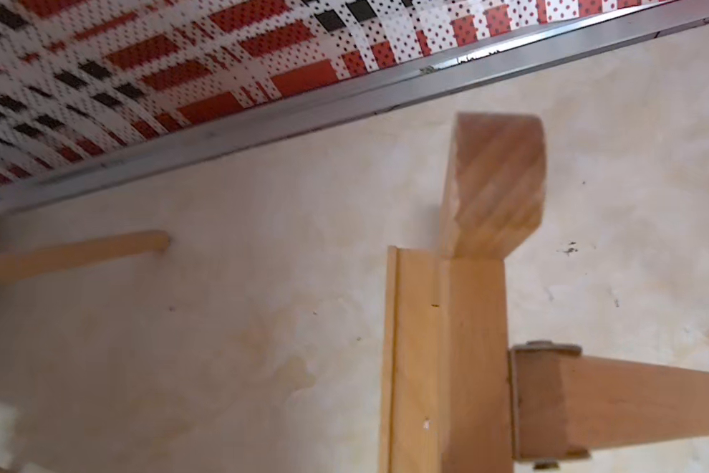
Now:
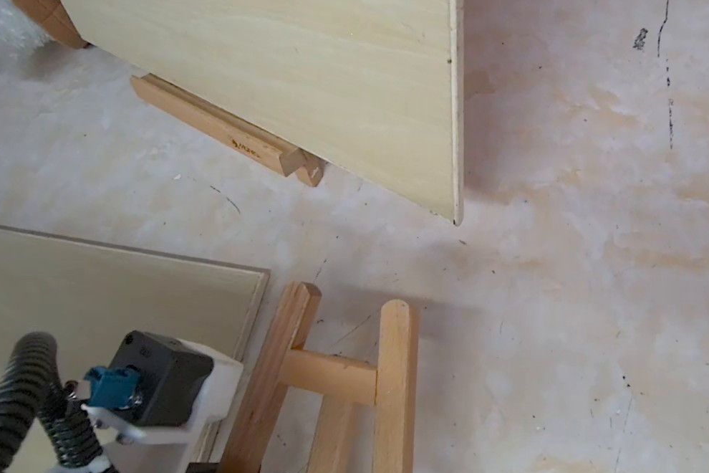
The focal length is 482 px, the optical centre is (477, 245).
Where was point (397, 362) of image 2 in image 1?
out of view
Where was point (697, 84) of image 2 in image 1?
[531, 330]
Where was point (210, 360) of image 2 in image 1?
moved
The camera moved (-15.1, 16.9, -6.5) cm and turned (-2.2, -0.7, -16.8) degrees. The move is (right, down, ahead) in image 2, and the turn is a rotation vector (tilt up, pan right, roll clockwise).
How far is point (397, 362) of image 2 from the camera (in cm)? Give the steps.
Match in image 1: out of view, so can't triangulate
Depth by eye ≈ 29.9 cm
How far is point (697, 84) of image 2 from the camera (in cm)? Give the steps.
Match in image 1: (531, 330)
Lens distortion: small, but non-square pixels can throw off triangulation
Depth by eye ≈ 38.6 cm
